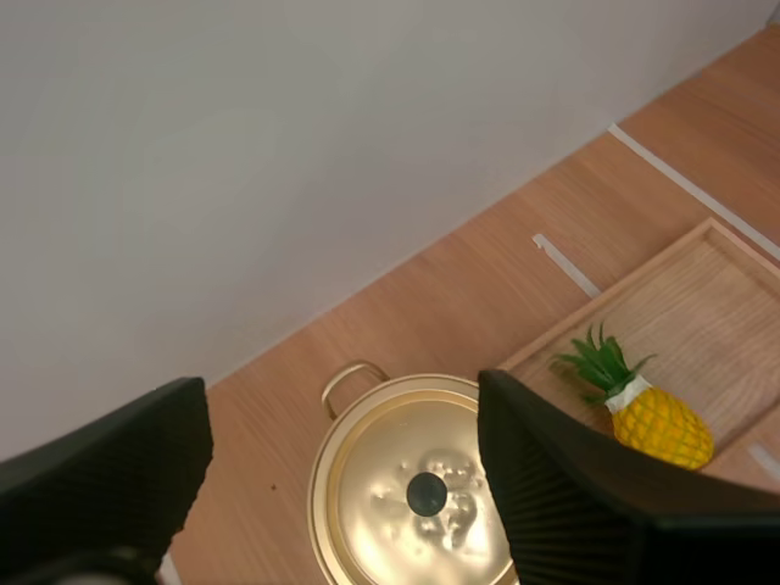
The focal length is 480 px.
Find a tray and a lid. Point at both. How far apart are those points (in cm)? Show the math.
Tray: at (719, 306), depth ≈ 42.6 cm
Lid: at (421, 494), depth ≈ 29.8 cm
Gap in the image plane ≈ 30.0 cm
Depth gap = 42.6 - 29.8 = 12.8 cm
Total distance = √(gap in the image plane² + depth gap²) = √(30.0² + 12.8²) = 32.6 cm
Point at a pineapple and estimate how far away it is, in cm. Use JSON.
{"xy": [646, 418], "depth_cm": 34.1}
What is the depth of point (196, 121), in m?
0.241
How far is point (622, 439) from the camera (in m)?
0.358
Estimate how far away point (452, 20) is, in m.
0.288
